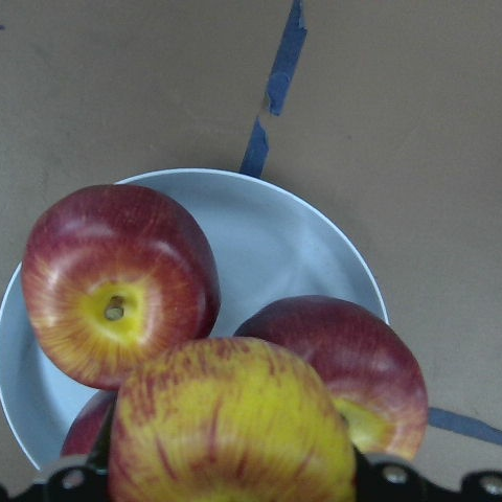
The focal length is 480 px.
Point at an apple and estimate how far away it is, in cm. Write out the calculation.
Pixel: (229, 429)
Opposite edges: (113, 419), (343, 419)
Size in the image = 343 − 113 = 230 px
Real size ≈ 5.4 cm
Distance = focal length × real size / size in the image = 480 × 5.4 / 230 = 11.3 cm
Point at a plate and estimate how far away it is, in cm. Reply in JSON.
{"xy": [313, 241], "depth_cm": 21.9}
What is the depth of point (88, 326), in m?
0.17
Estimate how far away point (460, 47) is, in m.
0.21
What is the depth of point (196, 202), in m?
0.22
